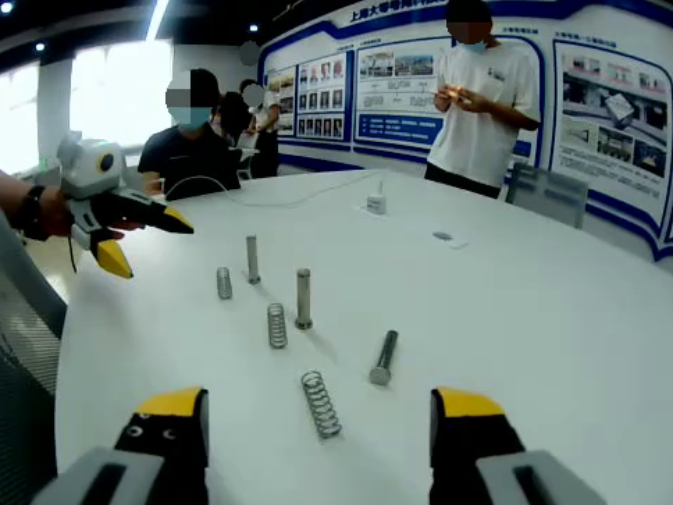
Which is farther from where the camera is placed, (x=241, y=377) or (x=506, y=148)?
(x=506, y=148)

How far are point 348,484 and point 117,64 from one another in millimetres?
5018

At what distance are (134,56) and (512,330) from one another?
16.579 ft

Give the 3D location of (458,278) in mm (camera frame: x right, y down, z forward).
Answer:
(168, 36, 378)

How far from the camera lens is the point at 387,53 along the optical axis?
2.345 meters

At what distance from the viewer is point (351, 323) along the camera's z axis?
280 millimetres

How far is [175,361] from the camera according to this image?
0.683 ft

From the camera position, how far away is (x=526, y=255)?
0.474 meters

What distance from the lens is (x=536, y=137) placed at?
160.3cm

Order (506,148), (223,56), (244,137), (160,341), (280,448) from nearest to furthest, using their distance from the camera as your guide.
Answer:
(280,448) < (160,341) < (506,148) < (244,137) < (223,56)

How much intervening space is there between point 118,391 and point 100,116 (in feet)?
15.326

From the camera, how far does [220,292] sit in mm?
305

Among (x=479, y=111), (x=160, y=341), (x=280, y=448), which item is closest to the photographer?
(x=280, y=448)

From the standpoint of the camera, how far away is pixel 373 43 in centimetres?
242.5

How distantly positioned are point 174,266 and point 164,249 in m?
0.073

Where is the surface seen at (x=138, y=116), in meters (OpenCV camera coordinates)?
(-2.901, -2.040, 3.265)

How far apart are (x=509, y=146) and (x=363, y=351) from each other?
1.229 metres

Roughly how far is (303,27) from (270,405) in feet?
14.305

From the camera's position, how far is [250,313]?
0.283 metres

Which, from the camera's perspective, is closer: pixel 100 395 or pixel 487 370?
pixel 100 395

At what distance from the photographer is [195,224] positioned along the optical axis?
1.705 feet

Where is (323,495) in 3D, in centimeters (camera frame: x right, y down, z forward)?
(-0.5, 13.8, 12.3)

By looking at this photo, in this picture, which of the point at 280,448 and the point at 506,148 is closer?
the point at 280,448
